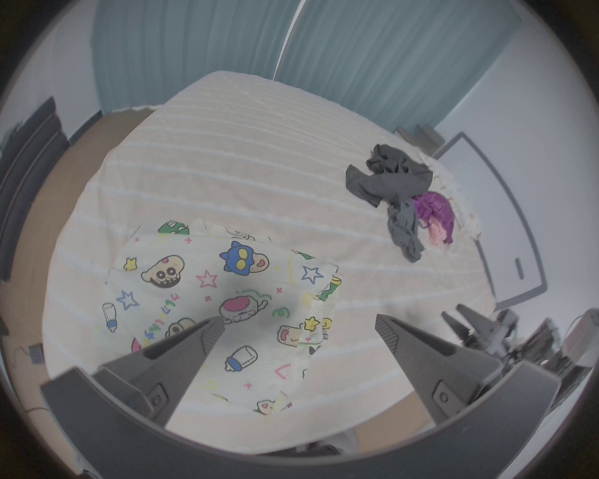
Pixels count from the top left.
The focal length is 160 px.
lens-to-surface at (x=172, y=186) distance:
25.1 cm
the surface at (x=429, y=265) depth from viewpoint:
43.0 cm
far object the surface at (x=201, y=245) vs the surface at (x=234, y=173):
The surface at (x=234, y=173)
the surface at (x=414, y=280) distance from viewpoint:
37.0 cm
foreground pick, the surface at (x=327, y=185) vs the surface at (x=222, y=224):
The surface at (x=222, y=224)
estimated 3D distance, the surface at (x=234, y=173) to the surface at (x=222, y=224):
12.6 cm
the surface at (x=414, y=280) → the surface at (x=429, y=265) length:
12.9 cm
